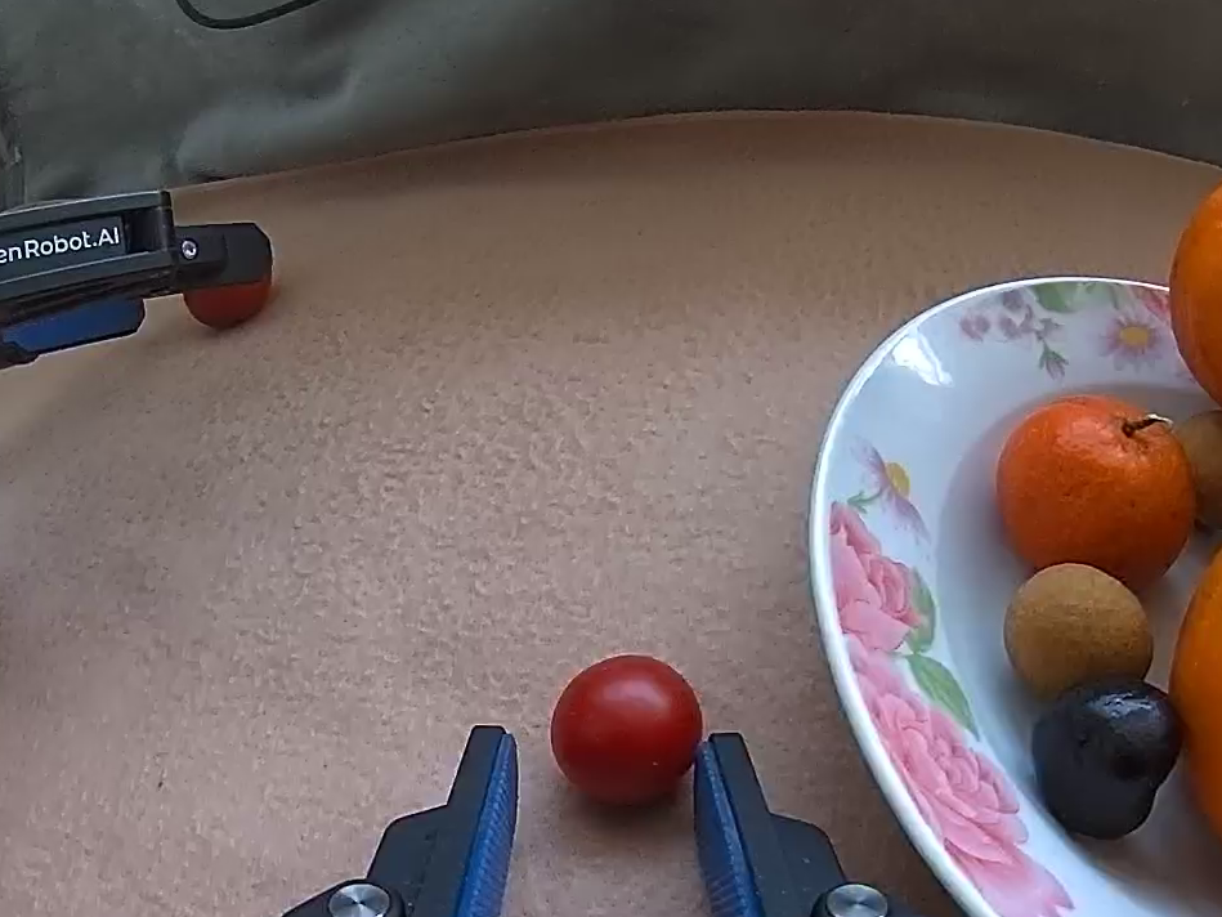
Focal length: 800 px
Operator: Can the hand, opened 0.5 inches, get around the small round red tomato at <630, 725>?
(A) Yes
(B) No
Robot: (B)
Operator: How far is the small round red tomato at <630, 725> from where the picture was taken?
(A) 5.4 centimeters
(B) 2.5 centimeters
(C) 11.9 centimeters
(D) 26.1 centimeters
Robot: (C)
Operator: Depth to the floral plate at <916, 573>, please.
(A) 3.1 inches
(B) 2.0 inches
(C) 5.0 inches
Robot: (C)
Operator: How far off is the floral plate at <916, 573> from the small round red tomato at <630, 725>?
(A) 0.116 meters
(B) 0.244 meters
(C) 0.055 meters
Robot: (C)
